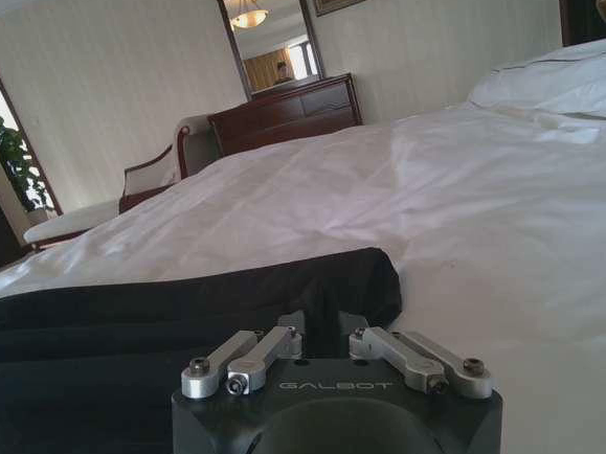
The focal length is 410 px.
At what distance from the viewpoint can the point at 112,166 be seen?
4.039 meters

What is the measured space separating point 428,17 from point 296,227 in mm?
3254

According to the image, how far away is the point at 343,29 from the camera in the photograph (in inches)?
130.14

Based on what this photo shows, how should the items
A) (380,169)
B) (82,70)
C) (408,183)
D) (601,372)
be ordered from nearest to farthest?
1. (601,372)
2. (408,183)
3. (380,169)
4. (82,70)

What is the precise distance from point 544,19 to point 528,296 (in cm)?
362.7

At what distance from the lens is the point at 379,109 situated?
3450mm

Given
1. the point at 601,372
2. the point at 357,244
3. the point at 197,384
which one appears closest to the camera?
the point at 197,384

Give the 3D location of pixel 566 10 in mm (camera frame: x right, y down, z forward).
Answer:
(1887, -1548, 2916)

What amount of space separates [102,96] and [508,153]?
13.406 feet

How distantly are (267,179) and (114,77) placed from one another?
3537mm

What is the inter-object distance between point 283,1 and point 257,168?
9.131ft

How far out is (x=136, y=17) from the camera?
11.625ft

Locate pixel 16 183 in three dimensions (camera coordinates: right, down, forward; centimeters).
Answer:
(-336.7, -51.0, 475.9)

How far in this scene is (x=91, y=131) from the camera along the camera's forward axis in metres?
3.957

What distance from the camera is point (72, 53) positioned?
3745mm

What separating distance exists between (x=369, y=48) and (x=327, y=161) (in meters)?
2.805

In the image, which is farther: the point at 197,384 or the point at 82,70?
the point at 82,70

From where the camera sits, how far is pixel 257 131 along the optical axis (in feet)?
10.555

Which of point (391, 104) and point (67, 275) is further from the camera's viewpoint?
point (391, 104)

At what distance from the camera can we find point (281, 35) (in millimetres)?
3363

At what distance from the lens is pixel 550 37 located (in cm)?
307.4

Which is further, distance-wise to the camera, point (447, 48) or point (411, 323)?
point (447, 48)

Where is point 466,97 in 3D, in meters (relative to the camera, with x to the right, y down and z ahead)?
(1.315, -1.041, 3.288)
